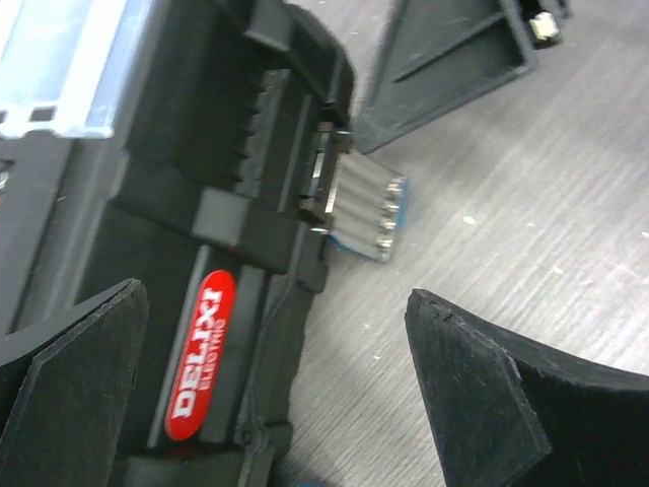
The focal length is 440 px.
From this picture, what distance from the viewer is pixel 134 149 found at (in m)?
0.179

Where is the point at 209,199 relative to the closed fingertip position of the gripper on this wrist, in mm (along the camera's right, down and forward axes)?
(-38, -39, 55)

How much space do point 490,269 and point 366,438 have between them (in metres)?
0.140

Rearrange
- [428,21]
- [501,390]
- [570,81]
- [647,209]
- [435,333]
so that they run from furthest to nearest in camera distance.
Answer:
[570,81]
[647,209]
[428,21]
[435,333]
[501,390]

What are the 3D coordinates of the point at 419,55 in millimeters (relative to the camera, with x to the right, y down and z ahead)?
(40, -81, 191)

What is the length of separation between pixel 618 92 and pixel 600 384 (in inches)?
11.65

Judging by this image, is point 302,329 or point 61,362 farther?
point 302,329

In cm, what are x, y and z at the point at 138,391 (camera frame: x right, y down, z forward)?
(-8.2, 6.5, 18.6)

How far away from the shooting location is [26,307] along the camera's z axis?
16.6cm

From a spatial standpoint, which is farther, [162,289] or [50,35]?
[50,35]

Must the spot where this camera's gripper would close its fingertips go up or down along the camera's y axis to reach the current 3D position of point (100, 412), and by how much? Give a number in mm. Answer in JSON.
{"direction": "down", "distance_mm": 25}

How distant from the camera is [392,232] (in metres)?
0.326

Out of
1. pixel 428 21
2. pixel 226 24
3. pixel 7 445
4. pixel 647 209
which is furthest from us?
pixel 647 209

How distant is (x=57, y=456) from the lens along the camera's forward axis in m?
0.085

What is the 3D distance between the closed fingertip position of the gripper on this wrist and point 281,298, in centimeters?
9.9

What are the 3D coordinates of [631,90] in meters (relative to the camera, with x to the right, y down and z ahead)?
(0.196, -0.098, 0.297)

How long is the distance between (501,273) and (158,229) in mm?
218

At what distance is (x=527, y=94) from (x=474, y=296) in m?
0.149

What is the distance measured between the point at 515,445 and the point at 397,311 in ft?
0.758

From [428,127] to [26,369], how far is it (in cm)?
32.0

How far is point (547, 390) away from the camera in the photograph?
75 millimetres

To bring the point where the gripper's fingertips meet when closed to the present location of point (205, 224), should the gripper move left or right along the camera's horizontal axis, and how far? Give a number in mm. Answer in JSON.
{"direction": "left", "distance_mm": 39}

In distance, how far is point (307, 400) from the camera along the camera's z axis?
320 mm

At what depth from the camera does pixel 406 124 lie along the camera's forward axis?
0.660ft

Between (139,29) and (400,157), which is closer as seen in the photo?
(139,29)

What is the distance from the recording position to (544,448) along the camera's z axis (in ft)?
0.246

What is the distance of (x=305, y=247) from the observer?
256mm
